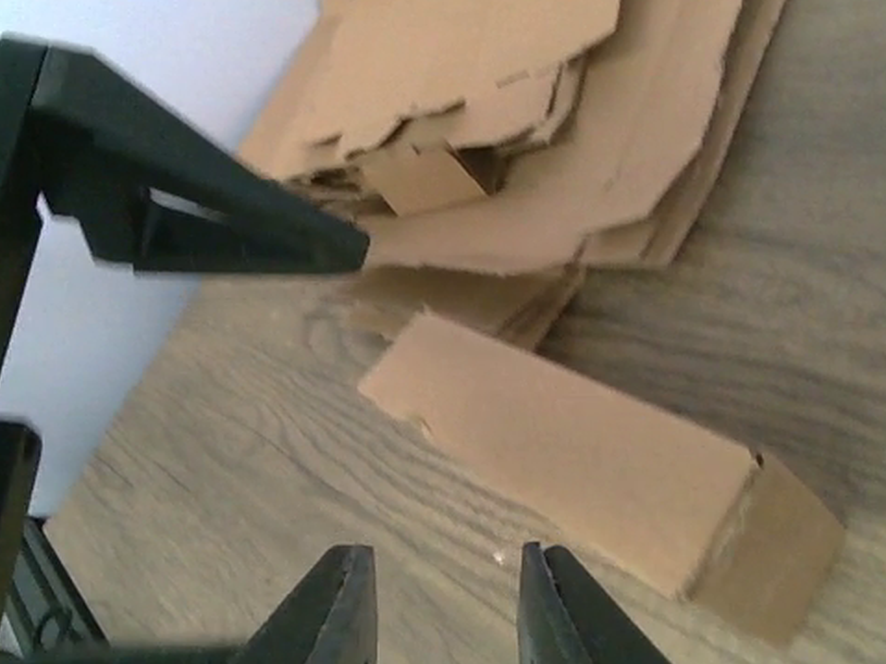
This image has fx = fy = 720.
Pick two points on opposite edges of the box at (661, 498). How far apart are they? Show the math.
Real span ~ 20.2 cm
Endpoints: (373, 366), (825, 574)
Apparent span = sqrt((825 - 373)**2 + (574 - 366)**2) = 498 px
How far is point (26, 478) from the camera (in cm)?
16.4
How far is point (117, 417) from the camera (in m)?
0.701
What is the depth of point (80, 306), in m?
0.724
